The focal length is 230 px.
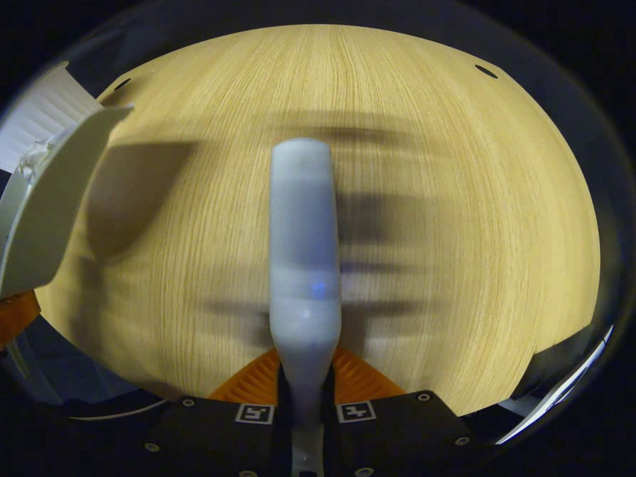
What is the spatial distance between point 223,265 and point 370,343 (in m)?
0.117

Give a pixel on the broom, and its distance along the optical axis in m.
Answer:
[303, 254], 0.103 m

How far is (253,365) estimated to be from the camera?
0.102m

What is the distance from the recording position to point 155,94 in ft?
0.645

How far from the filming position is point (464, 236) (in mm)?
145

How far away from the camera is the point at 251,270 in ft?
0.477

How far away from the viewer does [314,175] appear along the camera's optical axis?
0.112m

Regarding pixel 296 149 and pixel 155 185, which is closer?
pixel 296 149

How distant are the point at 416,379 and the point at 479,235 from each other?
0.130 m

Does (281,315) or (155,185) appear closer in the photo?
(281,315)

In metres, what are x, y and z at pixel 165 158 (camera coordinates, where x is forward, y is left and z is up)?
(0.170, 0.144, 0.089)

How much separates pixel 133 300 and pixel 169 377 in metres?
0.083

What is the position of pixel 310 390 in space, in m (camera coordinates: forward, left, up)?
(0.093, 0.002, -0.088)

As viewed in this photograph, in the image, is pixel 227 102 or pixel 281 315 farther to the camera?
pixel 227 102

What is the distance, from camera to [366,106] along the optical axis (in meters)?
0.173

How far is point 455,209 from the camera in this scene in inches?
5.87

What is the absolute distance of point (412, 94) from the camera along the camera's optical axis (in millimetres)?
176

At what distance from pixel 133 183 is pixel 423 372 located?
319 mm
